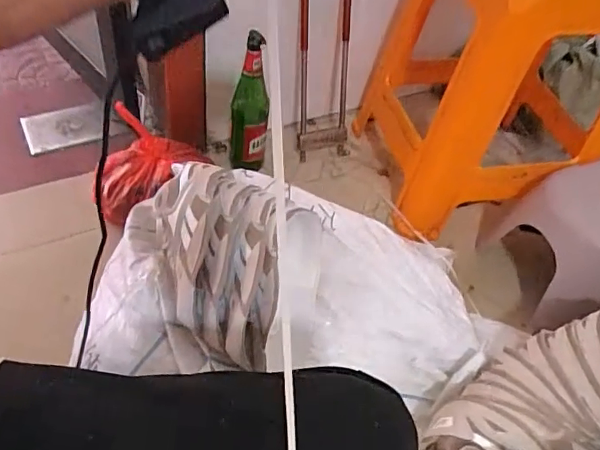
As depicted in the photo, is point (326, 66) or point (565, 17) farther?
point (326, 66)

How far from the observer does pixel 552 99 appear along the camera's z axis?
1.128m

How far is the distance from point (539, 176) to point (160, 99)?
706mm

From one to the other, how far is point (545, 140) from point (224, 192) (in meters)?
0.814

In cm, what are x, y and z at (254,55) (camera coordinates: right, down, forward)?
(-7.7, -28.3, 86.8)

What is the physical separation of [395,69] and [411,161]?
1.099 feet

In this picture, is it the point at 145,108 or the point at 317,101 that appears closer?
the point at 145,108

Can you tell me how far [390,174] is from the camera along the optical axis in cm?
108.4

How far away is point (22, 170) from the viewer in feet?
3.663

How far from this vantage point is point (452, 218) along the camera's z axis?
100.9cm

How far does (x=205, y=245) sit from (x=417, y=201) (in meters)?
0.537

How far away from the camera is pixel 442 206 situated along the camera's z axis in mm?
1028

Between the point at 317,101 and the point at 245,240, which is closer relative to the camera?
the point at 245,240

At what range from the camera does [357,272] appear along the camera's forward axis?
31.22 inches

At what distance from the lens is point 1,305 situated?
76.2 cm

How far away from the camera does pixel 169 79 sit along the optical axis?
0.941m

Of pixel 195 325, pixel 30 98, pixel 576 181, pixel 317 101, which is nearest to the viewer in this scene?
pixel 195 325

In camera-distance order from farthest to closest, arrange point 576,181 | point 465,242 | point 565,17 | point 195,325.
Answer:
point 465,242, point 576,181, point 565,17, point 195,325

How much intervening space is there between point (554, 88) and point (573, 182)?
33.0 centimetres

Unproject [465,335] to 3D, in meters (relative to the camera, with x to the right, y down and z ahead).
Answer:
(0.250, 0.168, 0.799)

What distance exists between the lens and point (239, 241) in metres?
0.664

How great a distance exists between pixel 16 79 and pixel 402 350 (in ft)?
3.454

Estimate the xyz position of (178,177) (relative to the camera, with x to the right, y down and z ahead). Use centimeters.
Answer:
(-16.9, -6.5, 70.7)
